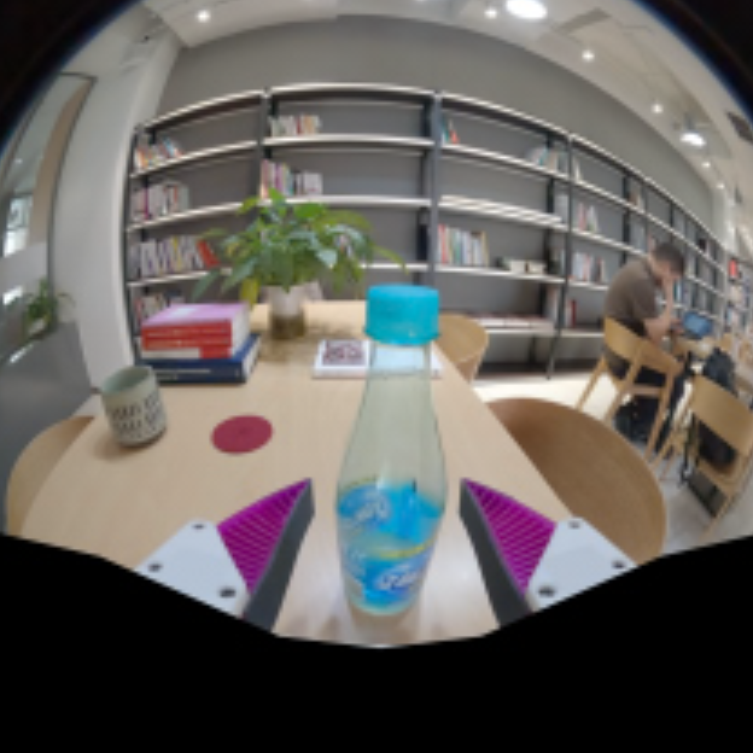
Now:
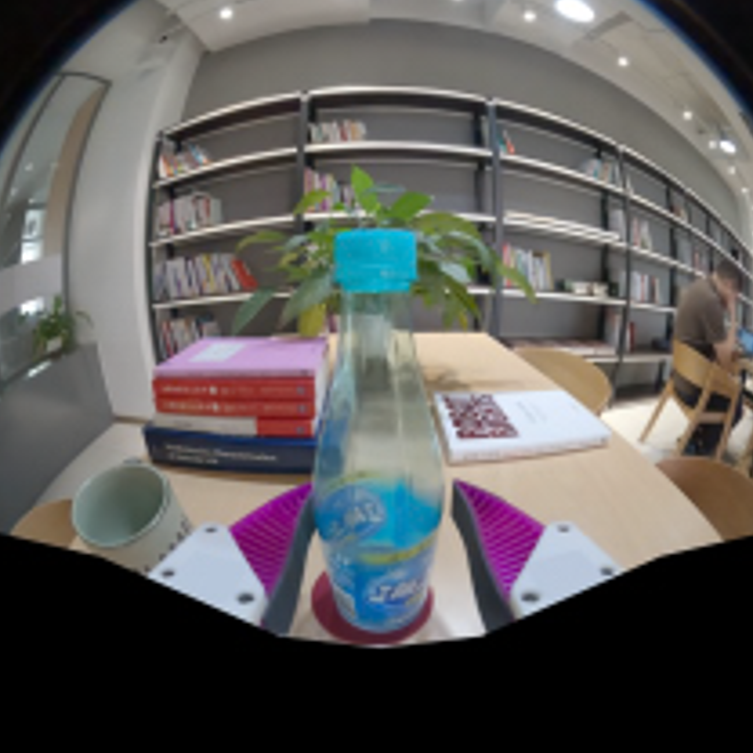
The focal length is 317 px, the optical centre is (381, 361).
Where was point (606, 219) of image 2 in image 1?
[551, 203]
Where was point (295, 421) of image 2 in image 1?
[221, 348]
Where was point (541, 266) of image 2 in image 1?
[477, 244]
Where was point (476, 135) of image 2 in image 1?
[424, 126]
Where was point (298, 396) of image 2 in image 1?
[223, 333]
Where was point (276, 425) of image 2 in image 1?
[212, 351]
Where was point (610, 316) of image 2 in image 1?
[550, 294]
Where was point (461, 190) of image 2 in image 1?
[405, 176]
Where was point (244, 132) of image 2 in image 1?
[212, 124]
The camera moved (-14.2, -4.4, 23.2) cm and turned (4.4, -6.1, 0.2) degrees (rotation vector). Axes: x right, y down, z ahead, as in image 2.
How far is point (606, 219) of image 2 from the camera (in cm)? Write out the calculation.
Same point in image 1: (551, 203)
Lens distortion: too large to triangulate
Depth by eye ≈ 176.9 cm
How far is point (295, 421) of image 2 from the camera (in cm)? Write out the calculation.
Same point in image 1: (221, 348)
Lens distortion: too large to triangulate
Depth by eye ≈ 31.6 cm
